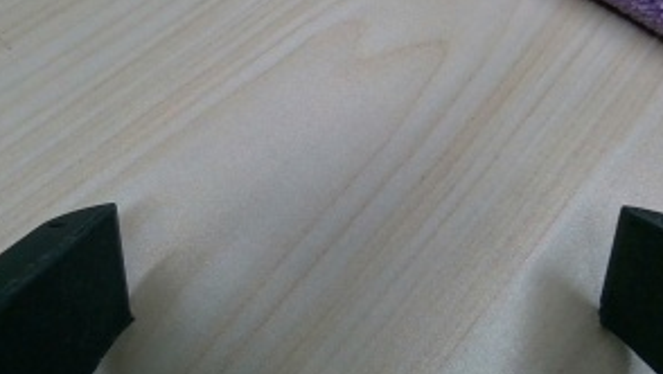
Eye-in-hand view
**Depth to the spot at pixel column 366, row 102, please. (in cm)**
It's about 12 cm away.

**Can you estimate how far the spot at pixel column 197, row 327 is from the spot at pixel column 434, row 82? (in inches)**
My estimate is 3 in.

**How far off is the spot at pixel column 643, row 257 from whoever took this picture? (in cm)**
It's 8 cm away.

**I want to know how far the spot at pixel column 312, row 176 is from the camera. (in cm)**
Approximately 11 cm.

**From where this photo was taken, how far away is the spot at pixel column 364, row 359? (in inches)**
Looks like 4 in.

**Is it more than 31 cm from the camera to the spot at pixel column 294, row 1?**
no

